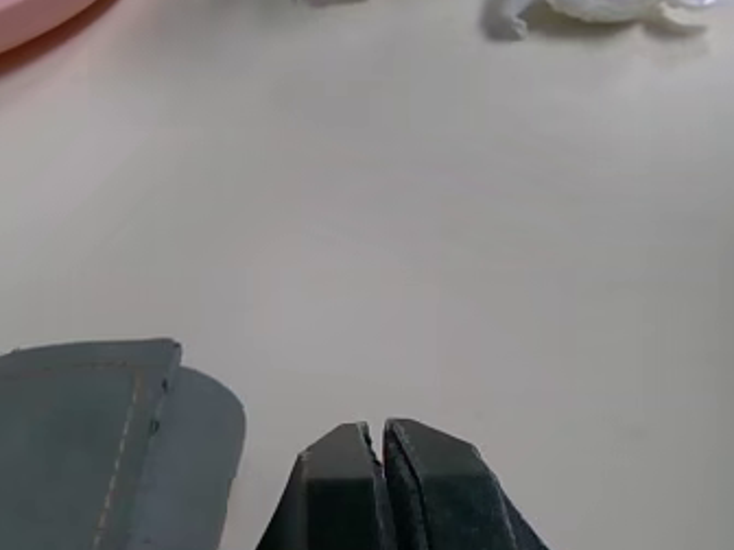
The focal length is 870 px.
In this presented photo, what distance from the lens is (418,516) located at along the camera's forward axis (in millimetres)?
71

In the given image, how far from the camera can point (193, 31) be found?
0.996 feet

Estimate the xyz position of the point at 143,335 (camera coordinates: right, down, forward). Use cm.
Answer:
(-5.4, 1.5, 20.6)

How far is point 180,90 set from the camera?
0.280m

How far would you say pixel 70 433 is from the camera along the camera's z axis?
14.9cm

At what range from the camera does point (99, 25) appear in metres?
0.314

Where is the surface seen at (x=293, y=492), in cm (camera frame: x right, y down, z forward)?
(-0.6, 1.9, 7.6)

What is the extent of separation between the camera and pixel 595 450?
0.173 meters

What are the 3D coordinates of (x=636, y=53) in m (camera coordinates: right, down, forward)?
(0.079, -0.065, 0.272)

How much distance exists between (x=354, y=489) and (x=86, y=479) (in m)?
0.084

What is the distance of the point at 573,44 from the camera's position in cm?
27.8

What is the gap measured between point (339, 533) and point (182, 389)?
0.313 ft

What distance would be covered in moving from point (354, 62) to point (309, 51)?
17 mm

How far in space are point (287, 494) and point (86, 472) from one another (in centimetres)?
7.9

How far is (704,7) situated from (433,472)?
241 millimetres

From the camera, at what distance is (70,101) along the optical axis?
0.925 ft

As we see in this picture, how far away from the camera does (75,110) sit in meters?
0.278
